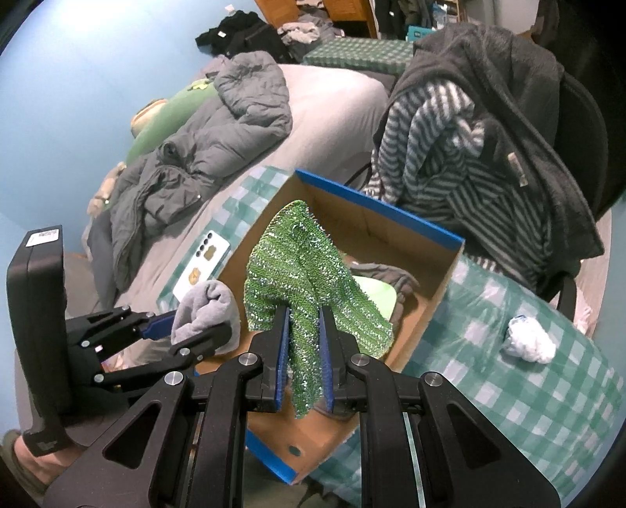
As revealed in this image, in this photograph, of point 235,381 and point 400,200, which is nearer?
point 235,381

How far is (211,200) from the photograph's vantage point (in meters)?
0.90

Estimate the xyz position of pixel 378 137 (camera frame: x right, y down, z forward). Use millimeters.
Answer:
(150, -229, 423)

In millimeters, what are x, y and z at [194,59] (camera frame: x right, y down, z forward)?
(-878, -1560, 1333)

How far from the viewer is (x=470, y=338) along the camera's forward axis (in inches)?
9.60

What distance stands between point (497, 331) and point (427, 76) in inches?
15.25

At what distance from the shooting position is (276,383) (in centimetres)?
6.9

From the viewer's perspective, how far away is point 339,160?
94.8 centimetres

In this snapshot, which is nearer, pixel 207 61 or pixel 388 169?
pixel 388 169

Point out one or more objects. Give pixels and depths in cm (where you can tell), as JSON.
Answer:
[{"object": "crumpled white wad", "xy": [528, 344]}, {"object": "sparkly green cloth", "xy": [305, 274], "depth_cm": 12.4}, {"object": "green checked tablecloth", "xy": [528, 391]}]

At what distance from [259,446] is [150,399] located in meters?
0.22

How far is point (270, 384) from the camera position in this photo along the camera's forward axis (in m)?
0.07

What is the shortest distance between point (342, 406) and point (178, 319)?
149mm

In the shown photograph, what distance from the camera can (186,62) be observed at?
4.289 ft

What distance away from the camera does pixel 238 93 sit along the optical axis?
895mm

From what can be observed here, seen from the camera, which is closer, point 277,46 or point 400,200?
point 400,200

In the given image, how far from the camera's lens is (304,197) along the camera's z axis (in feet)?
1.12

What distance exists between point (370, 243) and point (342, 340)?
0.27 m
